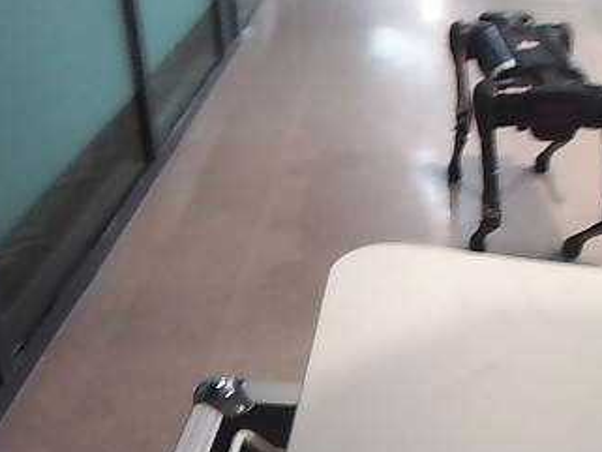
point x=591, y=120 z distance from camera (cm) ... 166.9
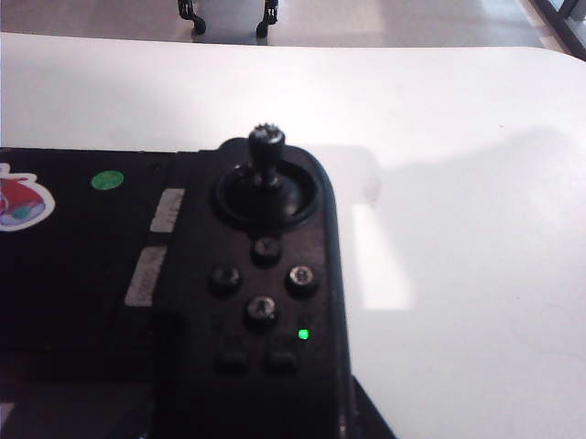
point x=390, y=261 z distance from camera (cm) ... 15.6
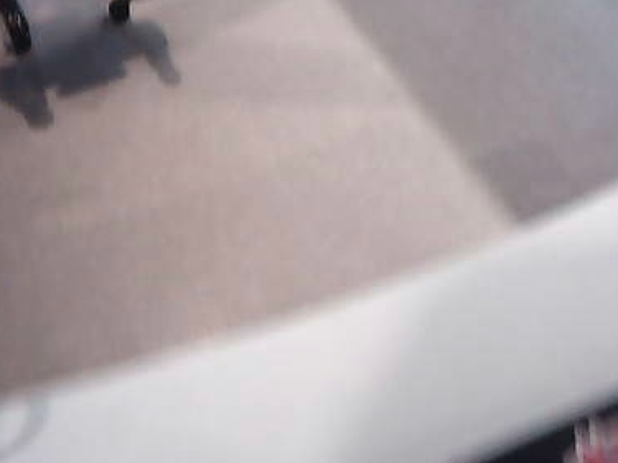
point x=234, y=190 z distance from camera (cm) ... 137.5
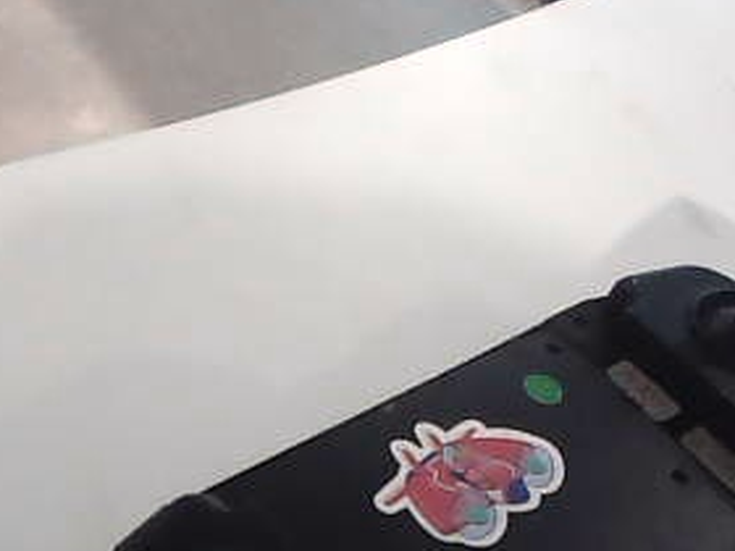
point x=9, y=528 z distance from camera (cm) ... 27.3
